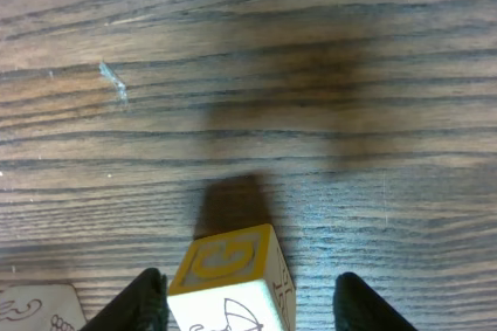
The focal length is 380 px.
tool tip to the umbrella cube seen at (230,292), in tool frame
Left by 0.7 centimeters / down by 0.4 centimeters / forward by 0.3 centimeters
